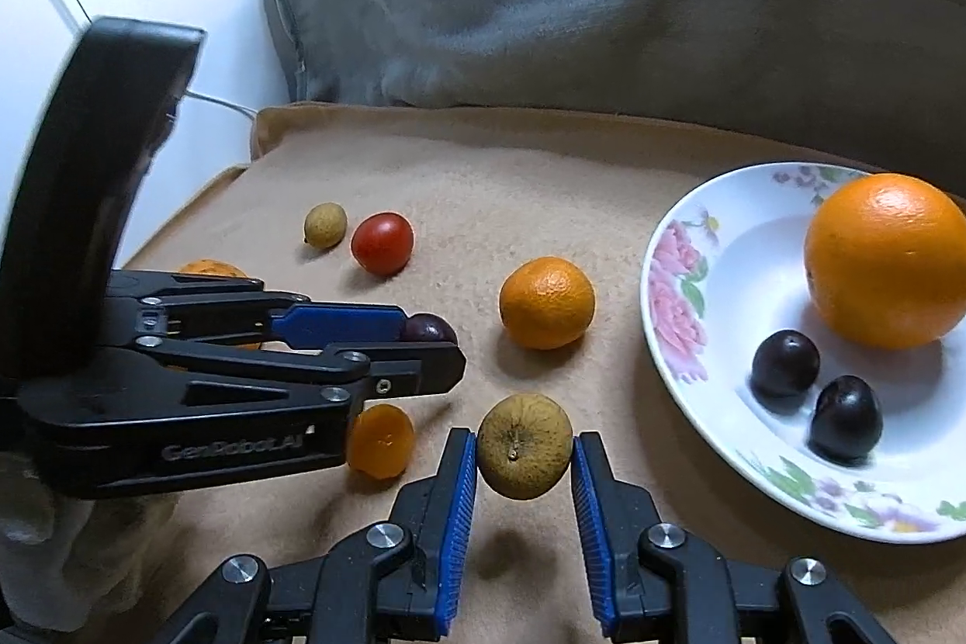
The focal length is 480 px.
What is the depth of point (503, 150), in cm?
29.8
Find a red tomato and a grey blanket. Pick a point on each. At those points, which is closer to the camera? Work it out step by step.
Red tomato: at (383, 238), depth ≈ 23.1 cm
Grey blanket: at (870, 14), depth ≈ 14.3 cm
Depths: 14.3 < 23.1
Answer: grey blanket
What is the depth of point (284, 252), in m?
0.283
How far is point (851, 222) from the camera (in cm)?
12.8
